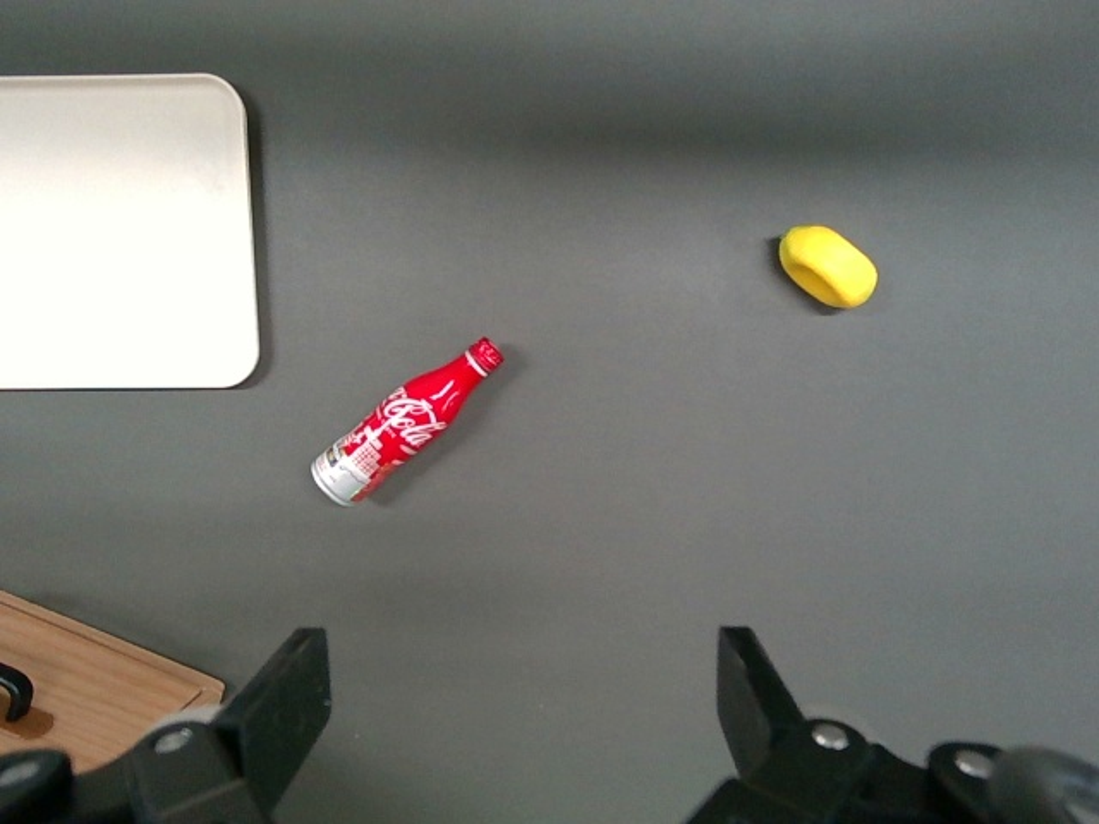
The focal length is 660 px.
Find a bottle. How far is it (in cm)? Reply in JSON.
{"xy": [418, 412], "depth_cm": 54.7}
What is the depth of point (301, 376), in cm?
59.5
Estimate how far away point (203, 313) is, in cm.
58.8
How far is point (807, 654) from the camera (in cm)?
61.3
